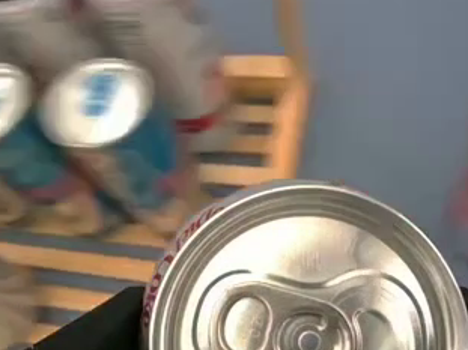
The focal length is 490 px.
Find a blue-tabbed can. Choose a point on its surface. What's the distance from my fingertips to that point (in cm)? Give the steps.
Where the fingertips would meet: at (298, 310), depth: about 11.0 cm
Blue-tabbed can: at (109, 123), depth: about 24.5 cm
Ahead = object depth - fingertip depth = 24.5 - 11.0 = 13.5 cm
Right of the fingertips: about -8.2 cm
Down from the fingertips: about -7.0 cm
Total distance = sqrt(ahead^2 + right^2 + down^2) = sqrt(13.5^2 + (-8.2)^2 + (-7.0)^2) = 17.3 cm
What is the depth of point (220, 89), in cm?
32.4
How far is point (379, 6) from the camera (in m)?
0.429
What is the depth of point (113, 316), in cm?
8.8
